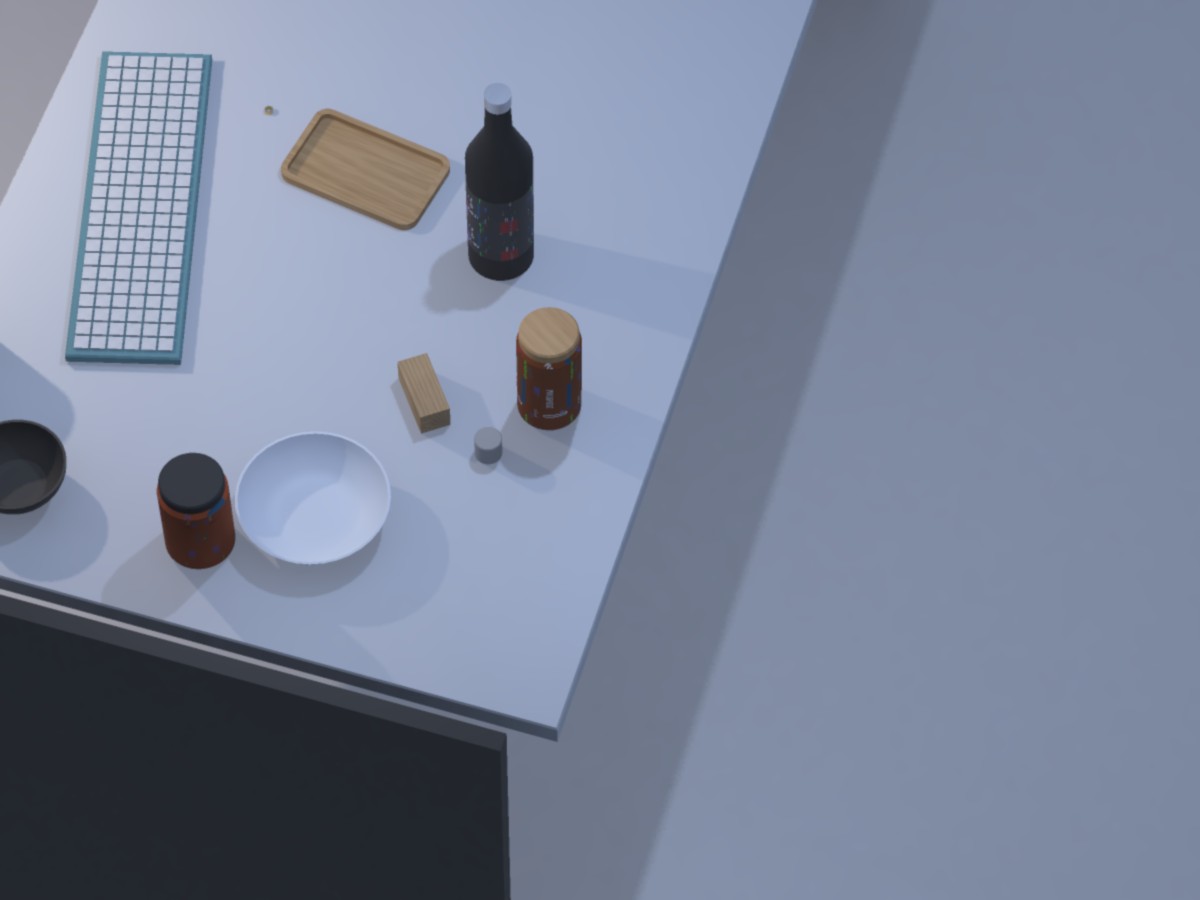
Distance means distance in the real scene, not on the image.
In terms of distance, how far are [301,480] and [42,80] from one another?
128.5cm

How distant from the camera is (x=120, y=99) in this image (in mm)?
4536

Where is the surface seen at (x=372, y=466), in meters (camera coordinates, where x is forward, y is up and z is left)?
(4.254, -0.018, 0.250)

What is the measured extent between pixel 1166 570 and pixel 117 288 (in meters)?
1.43

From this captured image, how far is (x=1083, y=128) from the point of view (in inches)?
209.52

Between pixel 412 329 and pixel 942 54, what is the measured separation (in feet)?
4.21

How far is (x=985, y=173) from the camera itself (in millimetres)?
5279

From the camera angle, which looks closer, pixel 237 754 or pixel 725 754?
pixel 237 754

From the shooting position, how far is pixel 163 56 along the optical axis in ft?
15.01

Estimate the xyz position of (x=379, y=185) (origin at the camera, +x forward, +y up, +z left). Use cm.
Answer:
(449.0, 30.7, 25.6)

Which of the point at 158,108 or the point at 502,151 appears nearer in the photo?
the point at 502,151

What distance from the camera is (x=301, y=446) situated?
14.015 feet

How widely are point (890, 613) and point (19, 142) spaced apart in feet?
4.51

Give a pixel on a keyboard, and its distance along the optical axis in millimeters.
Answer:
(139, 209), 4455 millimeters

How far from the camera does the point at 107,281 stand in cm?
439.8

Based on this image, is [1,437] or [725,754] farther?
[725,754]

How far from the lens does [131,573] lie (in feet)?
13.82

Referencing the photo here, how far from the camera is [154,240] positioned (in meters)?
4.43

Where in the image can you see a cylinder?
(488, 445)
